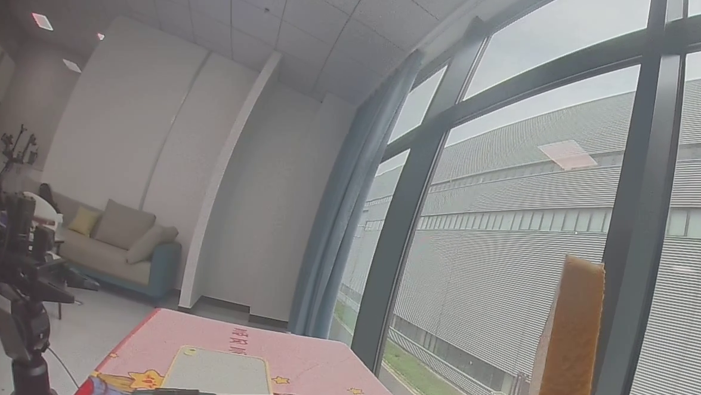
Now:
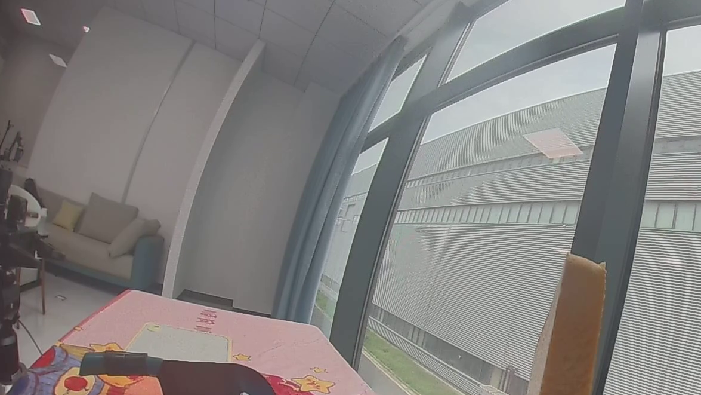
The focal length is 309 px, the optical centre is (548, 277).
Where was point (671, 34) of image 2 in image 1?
[691, 56]
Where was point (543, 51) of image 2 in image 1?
[566, 70]
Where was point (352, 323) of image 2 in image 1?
[373, 335]
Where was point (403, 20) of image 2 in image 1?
[420, 33]
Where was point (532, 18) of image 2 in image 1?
[550, 36]
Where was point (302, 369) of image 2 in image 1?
[340, 391]
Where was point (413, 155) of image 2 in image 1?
[433, 168]
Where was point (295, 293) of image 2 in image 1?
[315, 303]
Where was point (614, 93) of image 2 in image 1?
[639, 115]
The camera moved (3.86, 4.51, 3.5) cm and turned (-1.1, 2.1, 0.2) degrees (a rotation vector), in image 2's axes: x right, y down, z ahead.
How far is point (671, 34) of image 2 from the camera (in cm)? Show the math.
In image 1: (691, 56)
Lens distortion: too large to triangulate
Depth by eye ≈ 75.7 cm
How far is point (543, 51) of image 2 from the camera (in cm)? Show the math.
In image 1: (566, 70)
Lens distortion: too large to triangulate
Depth by eye ≈ 110.7 cm
